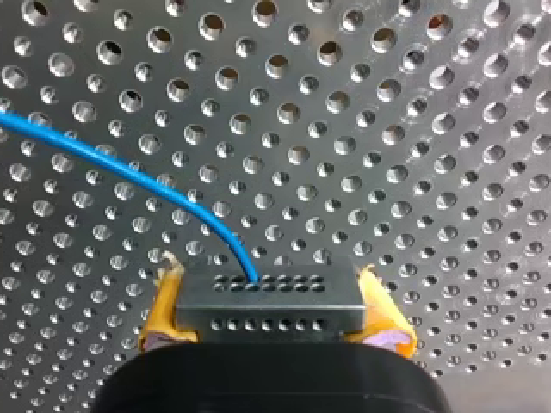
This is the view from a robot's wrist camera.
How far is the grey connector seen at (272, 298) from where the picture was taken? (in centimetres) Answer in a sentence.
The grey connector seen at (272, 298) is at a depth of 11.5 cm.
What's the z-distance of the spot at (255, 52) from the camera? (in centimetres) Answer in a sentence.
The spot at (255, 52) is at a depth of 19.8 cm.
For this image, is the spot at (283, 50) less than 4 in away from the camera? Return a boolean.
false
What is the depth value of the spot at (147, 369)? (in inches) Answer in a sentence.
The range from the camera to the spot at (147, 369) is 3.2 in.
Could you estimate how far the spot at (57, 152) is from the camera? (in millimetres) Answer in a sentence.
The spot at (57, 152) is at a depth of 221 mm.
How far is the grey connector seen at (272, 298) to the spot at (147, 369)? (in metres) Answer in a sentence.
distance from the grey connector seen at (272, 298) to the spot at (147, 369) is roughly 0.039 m
